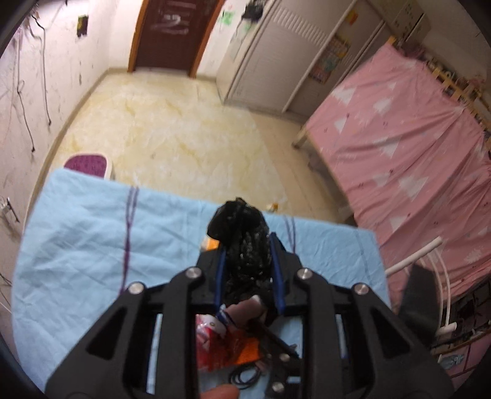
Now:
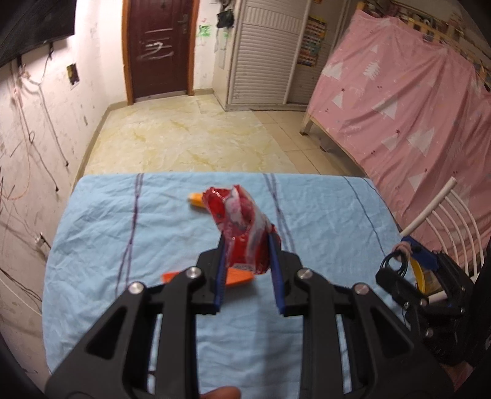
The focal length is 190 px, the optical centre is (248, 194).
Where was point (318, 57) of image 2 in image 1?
[330, 75]
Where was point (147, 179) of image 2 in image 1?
[144, 200]
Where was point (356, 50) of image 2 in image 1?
[373, 81]
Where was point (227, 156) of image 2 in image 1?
[215, 153]
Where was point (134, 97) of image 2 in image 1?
[135, 65]
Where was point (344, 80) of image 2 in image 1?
[352, 107]
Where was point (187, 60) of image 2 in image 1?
[200, 42]
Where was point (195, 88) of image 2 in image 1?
[198, 72]
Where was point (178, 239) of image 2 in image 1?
hidden
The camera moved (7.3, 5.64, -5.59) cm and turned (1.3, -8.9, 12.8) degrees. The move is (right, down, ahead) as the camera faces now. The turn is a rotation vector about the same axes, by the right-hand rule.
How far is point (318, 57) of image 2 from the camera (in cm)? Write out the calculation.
Match in image 1: (330, 75)
Lens distortion: too large to triangulate
Estimated depth ≈ 179.2 cm
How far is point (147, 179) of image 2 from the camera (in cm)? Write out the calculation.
Match in image 1: (144, 200)
Lens distortion: too large to triangulate
Estimated depth ≈ 26.2 cm
